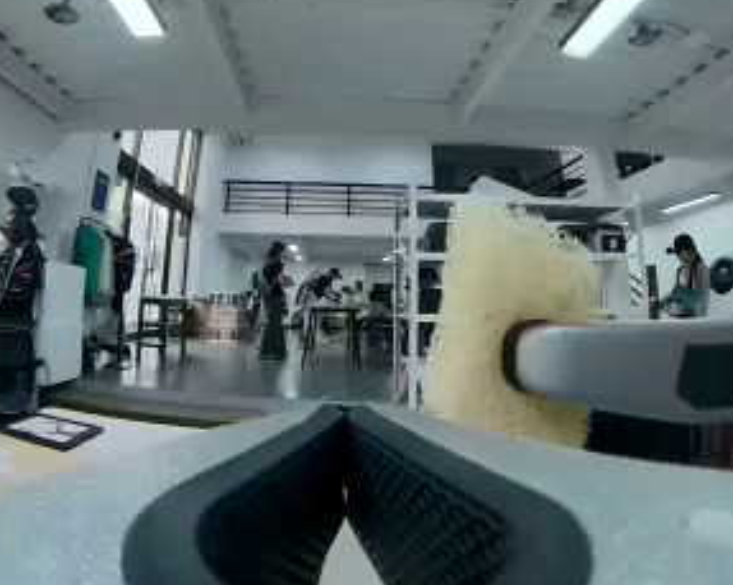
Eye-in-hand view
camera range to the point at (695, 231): 4.32 meters
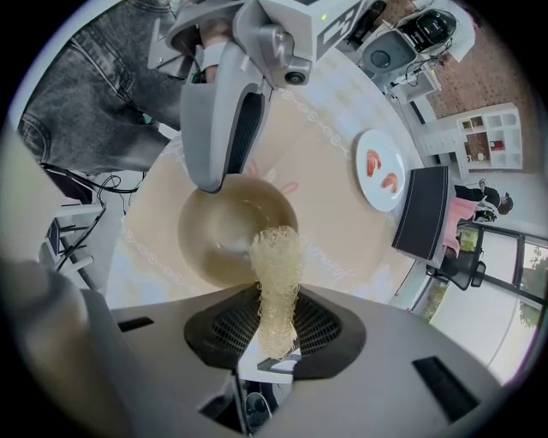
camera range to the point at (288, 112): 0.16 meters
